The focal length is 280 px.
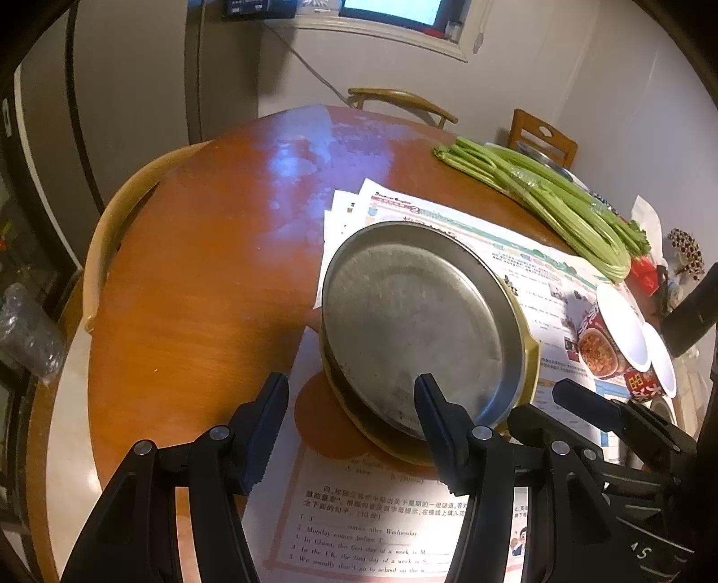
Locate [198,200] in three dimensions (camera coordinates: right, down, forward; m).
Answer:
(-0.165, -0.113, 0.244)

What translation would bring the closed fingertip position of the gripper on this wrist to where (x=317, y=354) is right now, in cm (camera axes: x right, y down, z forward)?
(-2.3, -0.5, 4.1)

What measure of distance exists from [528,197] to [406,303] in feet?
1.184

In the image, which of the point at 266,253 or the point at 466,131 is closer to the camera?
the point at 266,253

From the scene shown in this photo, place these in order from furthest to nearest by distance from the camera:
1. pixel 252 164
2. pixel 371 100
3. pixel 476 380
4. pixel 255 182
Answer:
1. pixel 371 100
2. pixel 252 164
3. pixel 255 182
4. pixel 476 380

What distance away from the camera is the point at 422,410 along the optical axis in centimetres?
10.3

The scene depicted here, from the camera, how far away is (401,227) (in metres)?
0.176

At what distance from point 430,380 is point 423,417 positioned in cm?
1.7

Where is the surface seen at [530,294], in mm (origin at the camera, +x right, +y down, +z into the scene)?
(185, -13, 249)

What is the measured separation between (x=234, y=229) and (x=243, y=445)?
0.671ft

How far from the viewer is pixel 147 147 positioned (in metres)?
0.535

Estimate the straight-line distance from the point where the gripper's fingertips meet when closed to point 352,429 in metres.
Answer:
0.040

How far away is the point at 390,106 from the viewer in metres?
1.033

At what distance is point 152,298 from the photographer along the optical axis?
0.558 ft

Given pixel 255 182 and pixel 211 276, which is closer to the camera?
pixel 211 276

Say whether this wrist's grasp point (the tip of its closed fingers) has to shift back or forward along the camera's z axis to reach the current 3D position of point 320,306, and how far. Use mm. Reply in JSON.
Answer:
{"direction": "forward", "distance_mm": 64}

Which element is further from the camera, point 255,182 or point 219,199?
point 255,182

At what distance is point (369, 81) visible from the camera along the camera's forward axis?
3.086ft

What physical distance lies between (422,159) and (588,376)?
0.393 m

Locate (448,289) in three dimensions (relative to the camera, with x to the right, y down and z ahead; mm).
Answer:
(65, -12, 183)

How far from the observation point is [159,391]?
0.135 metres

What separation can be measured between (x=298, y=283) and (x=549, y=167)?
600mm

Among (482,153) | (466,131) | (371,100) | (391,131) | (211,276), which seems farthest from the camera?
(466,131)

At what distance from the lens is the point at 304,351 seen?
171 mm

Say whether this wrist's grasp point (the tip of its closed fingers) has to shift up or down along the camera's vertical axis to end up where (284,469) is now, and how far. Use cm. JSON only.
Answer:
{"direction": "down", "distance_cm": 5.2}

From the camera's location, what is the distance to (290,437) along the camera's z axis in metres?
0.138

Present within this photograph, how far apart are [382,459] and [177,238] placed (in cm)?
24.0
